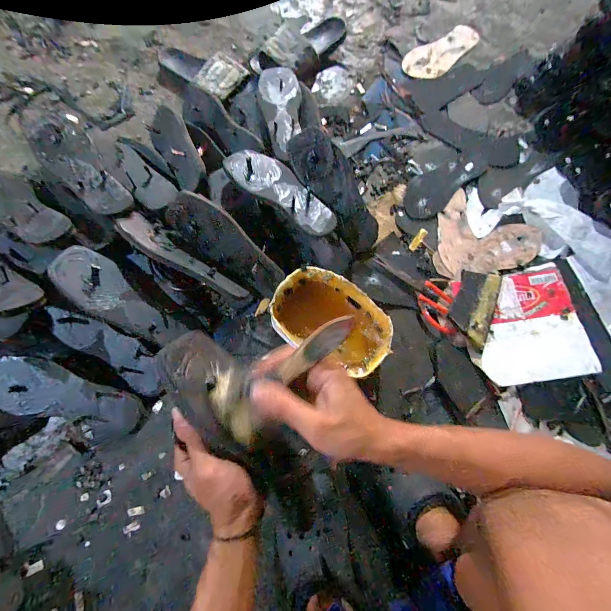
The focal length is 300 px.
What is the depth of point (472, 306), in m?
0.546
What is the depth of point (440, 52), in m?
0.737
